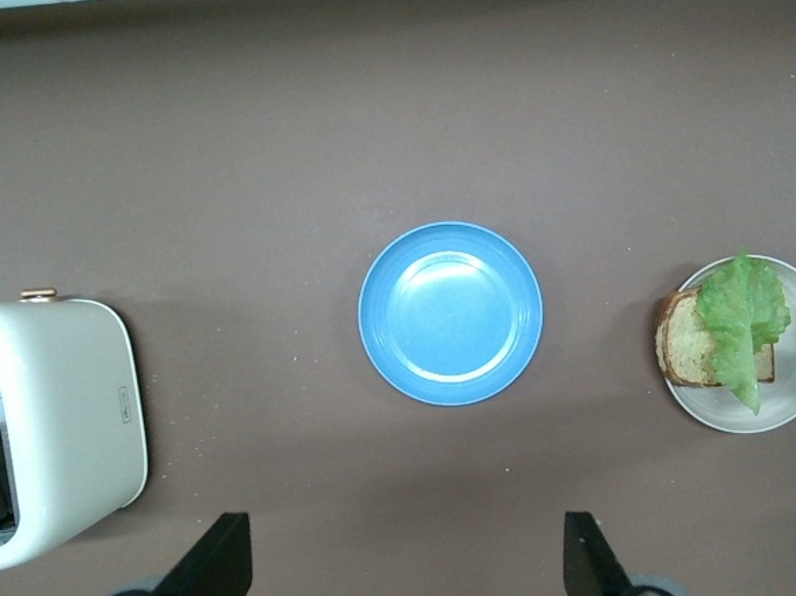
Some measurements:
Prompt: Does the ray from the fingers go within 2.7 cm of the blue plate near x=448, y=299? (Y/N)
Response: N

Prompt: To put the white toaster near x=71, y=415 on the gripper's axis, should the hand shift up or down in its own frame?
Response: Down

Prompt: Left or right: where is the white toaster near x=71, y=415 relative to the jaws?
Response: Left

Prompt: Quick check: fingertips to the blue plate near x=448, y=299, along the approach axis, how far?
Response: 43.2 cm

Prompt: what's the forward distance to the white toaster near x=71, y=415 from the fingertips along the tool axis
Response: 30.0 cm

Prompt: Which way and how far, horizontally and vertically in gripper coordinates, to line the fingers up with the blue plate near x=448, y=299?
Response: Right 1.6 cm; up 5.0 cm

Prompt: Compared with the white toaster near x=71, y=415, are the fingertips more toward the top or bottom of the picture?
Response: Bottom

